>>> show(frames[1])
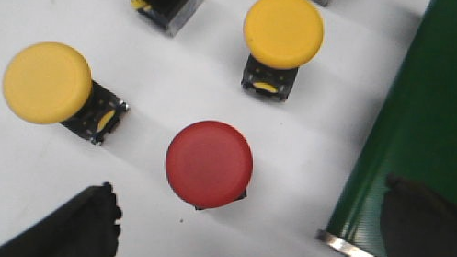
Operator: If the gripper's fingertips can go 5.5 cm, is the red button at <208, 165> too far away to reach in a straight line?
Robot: Yes
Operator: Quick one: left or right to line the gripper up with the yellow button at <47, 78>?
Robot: left
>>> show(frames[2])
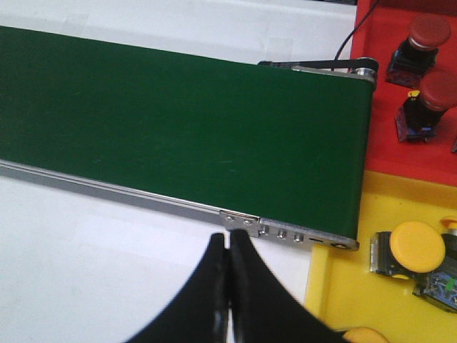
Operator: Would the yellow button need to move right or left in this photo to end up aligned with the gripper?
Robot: left
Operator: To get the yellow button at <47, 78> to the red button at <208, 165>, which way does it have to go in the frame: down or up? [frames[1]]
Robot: down
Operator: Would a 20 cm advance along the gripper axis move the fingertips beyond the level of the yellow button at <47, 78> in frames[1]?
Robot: Yes
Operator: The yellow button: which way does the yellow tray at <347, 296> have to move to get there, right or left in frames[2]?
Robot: right
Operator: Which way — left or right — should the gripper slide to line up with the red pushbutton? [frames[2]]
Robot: right
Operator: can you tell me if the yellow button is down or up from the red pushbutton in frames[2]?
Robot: down
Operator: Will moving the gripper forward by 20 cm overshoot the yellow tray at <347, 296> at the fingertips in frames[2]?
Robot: Yes
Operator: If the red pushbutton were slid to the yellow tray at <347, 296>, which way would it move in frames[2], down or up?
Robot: down
